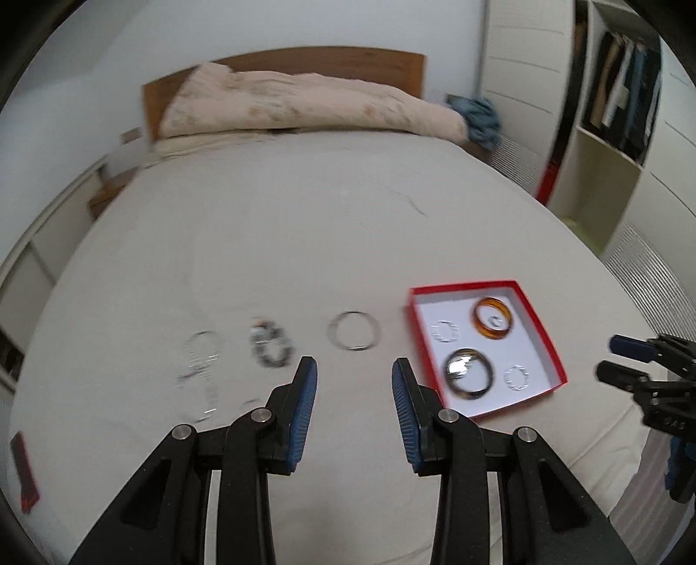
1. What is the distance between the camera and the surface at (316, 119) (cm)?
Around 105.0 centimeters
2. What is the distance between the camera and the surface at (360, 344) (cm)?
Around 35.4 centimeters
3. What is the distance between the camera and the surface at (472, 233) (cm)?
Around 55.8 centimeters
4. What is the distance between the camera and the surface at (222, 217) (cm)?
Around 57.8 centimeters
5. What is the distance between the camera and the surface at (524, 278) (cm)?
Around 46.2 centimeters
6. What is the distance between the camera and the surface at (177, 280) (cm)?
Around 42.8 centimeters
